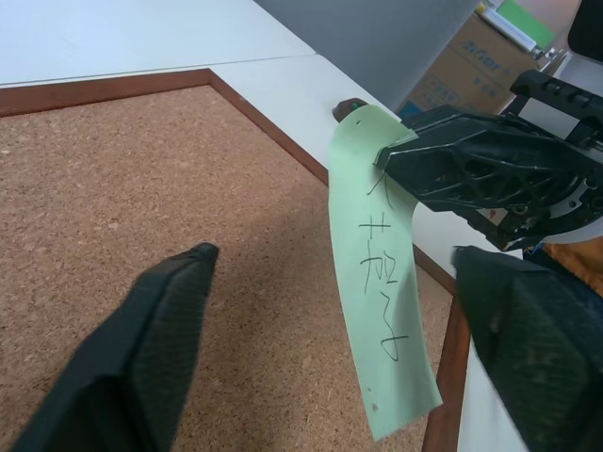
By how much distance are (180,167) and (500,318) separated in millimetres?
190

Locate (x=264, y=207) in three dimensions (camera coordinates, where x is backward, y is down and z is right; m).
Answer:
(-0.234, -0.013, -0.024)

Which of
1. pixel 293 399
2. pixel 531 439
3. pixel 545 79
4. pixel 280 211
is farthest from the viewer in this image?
pixel 280 211

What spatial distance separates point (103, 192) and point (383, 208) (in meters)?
0.135

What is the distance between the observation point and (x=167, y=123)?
23.9 cm

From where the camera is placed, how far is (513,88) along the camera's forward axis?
138mm

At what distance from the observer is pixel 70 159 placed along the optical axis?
0.593 feet

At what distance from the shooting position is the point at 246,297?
0.182 m

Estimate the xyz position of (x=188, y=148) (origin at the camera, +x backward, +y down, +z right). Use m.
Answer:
(-0.235, -0.051, -0.071)

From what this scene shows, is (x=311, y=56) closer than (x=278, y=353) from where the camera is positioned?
No

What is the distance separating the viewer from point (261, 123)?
0.302 meters

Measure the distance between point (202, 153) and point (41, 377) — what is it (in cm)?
15.6

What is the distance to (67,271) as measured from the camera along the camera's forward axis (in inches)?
5.70

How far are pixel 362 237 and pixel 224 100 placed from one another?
0.742 ft

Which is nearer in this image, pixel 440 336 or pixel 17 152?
pixel 17 152

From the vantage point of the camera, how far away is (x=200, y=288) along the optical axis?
90mm

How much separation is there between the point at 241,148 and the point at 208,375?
166 millimetres

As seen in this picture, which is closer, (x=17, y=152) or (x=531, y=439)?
(x=531, y=439)

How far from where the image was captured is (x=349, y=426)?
6.48 inches

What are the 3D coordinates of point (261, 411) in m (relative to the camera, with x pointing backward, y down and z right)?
(-0.149, 0.074, -0.016)

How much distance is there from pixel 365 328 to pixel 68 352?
0.102 metres

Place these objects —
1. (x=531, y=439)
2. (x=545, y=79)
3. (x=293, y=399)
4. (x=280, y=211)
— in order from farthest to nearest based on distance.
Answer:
(x=280, y=211)
(x=293, y=399)
(x=545, y=79)
(x=531, y=439)

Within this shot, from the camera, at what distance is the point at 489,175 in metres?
0.129
